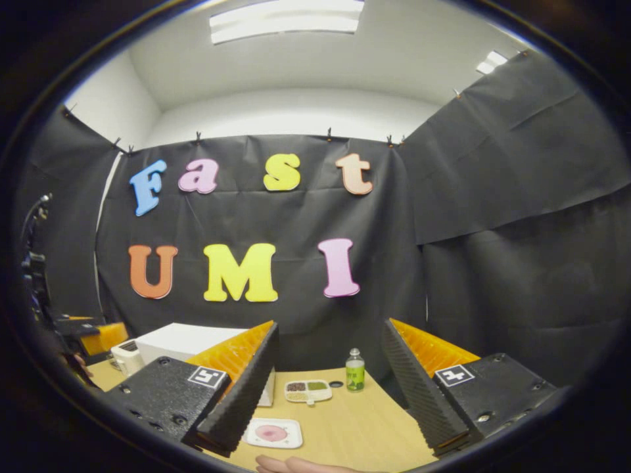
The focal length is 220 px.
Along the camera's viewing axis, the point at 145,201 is 34.5 inches out.
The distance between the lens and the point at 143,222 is 33.6 inches.
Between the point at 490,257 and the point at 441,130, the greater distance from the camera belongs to the point at 441,130.
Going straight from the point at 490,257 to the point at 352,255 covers 24.0 inches.
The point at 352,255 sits 38.2 inches from the camera.
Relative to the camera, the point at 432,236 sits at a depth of 34.9 inches.
